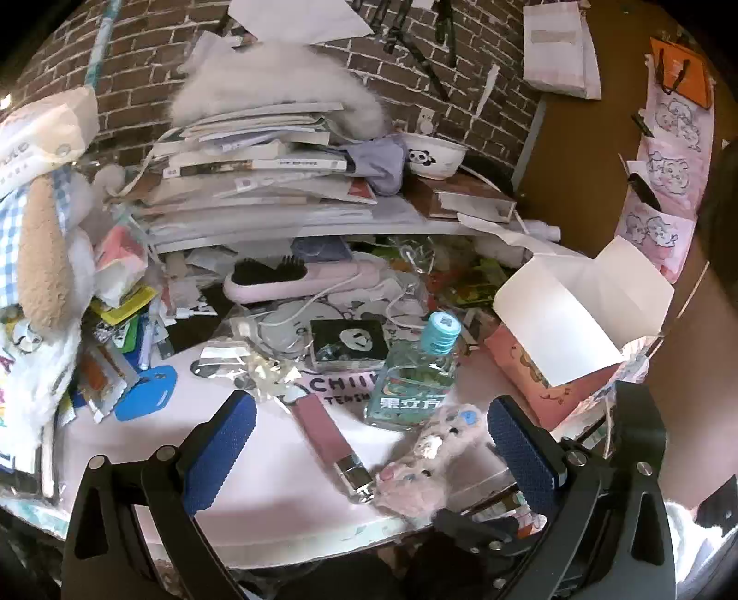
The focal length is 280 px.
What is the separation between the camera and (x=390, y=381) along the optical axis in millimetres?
186

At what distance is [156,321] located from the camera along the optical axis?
0.23m

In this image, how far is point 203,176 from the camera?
29.3 centimetres

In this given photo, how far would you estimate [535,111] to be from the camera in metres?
0.60

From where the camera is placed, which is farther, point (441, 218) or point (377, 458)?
point (441, 218)

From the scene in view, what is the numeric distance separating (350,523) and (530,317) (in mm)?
226

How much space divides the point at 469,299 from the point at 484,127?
1.874ft

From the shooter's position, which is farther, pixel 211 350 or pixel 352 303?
pixel 352 303

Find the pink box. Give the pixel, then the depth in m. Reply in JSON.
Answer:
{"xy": [554, 369], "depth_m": 0.190}

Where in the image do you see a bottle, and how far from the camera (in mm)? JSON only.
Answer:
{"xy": [411, 383], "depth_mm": 185}

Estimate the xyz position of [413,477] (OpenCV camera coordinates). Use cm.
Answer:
(2.9, 10.7, 16.4)

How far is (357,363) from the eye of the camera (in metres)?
0.26

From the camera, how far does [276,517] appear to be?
14.8cm

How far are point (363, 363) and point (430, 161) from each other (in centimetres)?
30.8

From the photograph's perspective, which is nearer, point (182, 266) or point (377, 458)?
point (377, 458)

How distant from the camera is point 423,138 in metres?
0.35

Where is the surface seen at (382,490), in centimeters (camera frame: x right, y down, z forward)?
(0.9, 11.7, 16.3)

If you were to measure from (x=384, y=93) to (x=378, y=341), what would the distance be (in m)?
0.59

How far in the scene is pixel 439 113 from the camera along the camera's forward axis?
1.874ft
